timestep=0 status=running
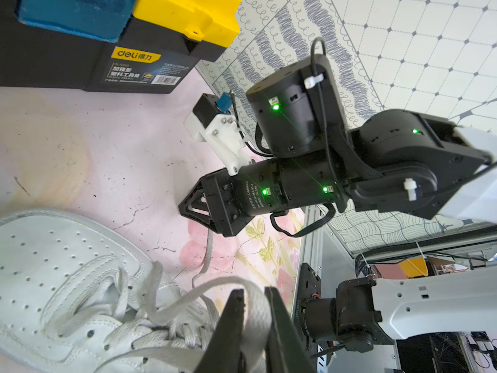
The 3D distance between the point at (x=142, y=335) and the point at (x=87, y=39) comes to 237 millimetres.
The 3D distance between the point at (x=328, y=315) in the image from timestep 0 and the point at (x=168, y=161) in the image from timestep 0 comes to 353 millimetres.
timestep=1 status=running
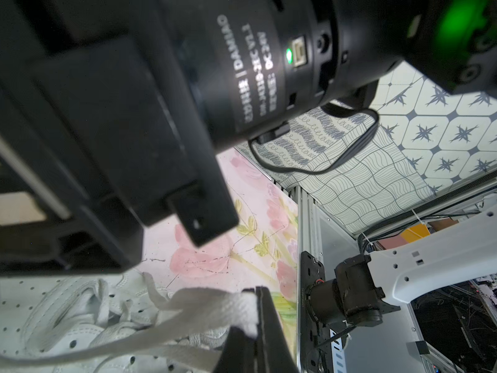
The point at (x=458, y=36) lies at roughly 73 millimetres from the camera.
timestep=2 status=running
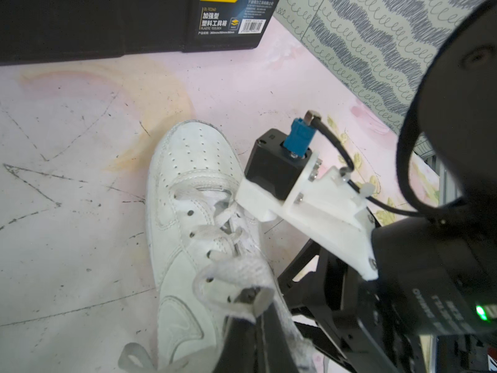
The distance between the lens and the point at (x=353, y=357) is 105 millimetres.
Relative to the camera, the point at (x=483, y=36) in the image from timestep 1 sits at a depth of 67 millimetres.
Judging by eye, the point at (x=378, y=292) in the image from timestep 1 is 297 millimetres from the camera.
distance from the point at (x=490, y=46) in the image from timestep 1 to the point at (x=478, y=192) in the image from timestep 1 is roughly 674 millimetres
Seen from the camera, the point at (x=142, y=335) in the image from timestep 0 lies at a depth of 148 millimetres.
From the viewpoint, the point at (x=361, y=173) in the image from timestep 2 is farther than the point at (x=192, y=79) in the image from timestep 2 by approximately 58 millimetres.
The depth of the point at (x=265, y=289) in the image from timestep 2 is 90 millimetres.
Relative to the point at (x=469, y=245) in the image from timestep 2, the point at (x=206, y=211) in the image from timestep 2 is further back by 55 millimetres.
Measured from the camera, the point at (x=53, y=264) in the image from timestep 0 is 149 millimetres away.
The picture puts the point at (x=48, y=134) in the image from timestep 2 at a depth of 184 millimetres.
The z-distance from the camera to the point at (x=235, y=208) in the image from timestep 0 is 233 millimetres.
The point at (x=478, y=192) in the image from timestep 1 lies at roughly 515 millimetres from the camera.
